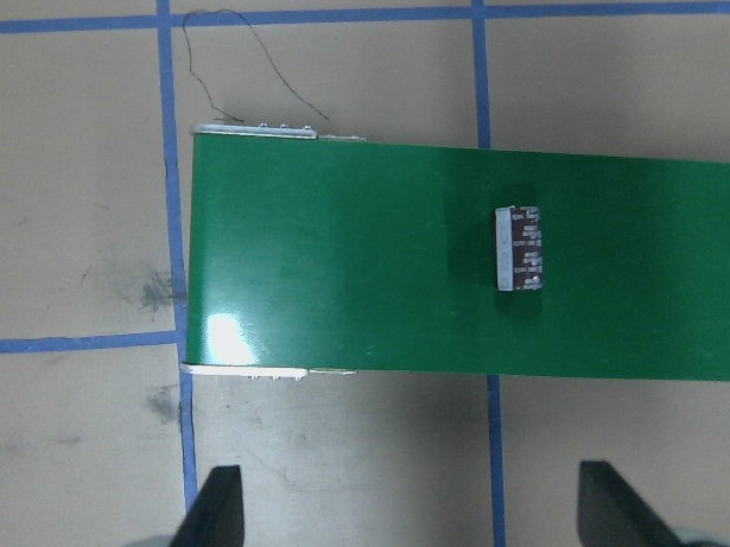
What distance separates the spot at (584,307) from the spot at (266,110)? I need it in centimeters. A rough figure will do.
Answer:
28 cm.
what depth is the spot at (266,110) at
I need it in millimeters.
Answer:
428 mm.
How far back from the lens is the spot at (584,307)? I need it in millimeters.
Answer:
374 mm.
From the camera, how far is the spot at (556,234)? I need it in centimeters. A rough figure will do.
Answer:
37 cm.
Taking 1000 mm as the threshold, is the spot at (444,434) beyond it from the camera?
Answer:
No.
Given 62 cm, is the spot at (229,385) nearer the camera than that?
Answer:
Yes.
